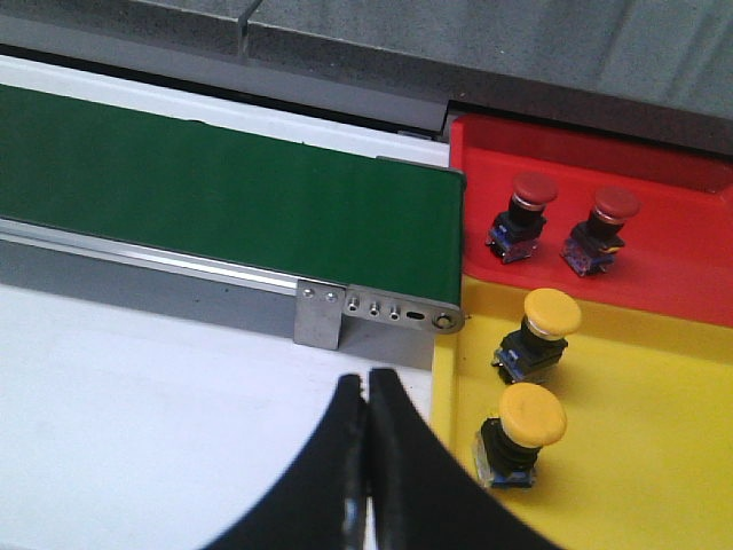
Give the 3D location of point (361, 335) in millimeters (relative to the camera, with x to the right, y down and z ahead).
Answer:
(-1, 56, 432)

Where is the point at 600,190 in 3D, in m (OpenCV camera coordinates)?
(0.196, -0.058, 0.468)

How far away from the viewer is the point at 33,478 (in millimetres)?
330

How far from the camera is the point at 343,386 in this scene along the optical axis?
10.3cm

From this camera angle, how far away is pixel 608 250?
477 millimetres

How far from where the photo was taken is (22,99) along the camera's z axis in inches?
18.55

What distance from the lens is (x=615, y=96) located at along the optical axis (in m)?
0.563

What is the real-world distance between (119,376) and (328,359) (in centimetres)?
14.2

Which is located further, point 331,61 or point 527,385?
point 331,61

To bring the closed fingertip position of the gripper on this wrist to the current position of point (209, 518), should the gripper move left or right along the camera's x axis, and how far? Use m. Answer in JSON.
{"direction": "left", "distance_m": 0.092}

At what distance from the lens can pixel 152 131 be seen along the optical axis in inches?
18.20

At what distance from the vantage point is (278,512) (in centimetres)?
6.8

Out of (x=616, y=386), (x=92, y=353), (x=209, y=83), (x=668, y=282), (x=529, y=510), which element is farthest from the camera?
(x=209, y=83)

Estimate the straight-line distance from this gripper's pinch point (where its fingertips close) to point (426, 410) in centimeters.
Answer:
29.0

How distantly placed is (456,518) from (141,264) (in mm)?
353

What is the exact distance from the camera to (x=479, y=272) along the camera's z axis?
1.482 ft

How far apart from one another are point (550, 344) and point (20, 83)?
0.600 metres

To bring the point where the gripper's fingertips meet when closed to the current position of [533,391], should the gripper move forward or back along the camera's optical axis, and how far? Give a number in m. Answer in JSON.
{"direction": "forward", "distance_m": 0.206}

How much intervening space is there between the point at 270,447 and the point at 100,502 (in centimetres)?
10.0

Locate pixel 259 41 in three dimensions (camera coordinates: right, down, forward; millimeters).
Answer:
(-107, -226, 584)

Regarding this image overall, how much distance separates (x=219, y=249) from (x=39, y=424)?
0.153 meters

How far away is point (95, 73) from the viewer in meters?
0.649

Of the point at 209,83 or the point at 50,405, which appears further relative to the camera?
the point at 209,83

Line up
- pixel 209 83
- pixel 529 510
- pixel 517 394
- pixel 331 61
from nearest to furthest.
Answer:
pixel 517 394, pixel 529 510, pixel 331 61, pixel 209 83

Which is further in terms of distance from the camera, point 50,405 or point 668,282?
point 668,282

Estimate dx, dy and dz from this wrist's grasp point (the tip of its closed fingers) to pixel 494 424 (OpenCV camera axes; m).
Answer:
(0.076, 0.067, 0.226)

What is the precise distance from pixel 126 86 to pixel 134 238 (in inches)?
13.13
